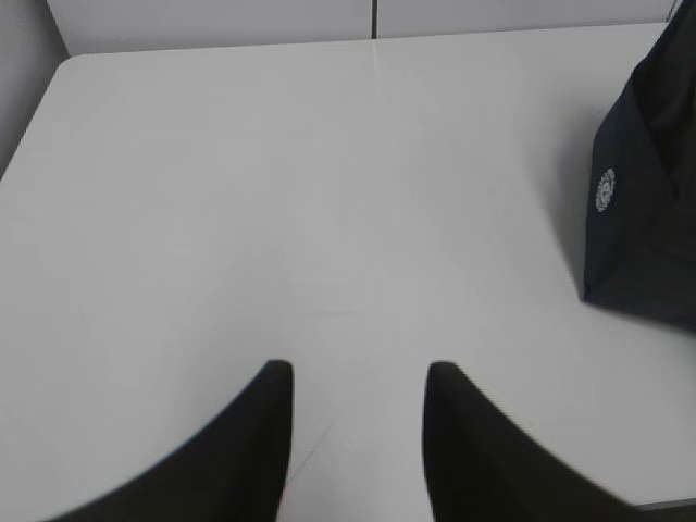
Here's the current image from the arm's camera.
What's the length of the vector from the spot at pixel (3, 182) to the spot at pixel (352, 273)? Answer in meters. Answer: 0.350 m
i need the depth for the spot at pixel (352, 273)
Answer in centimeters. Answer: 43.8 cm
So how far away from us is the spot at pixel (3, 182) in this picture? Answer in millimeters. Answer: 514 mm
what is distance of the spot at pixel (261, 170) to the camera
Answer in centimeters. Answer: 52.5 cm
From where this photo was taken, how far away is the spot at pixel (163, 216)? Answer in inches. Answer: 19.0 in
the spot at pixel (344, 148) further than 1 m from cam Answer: no
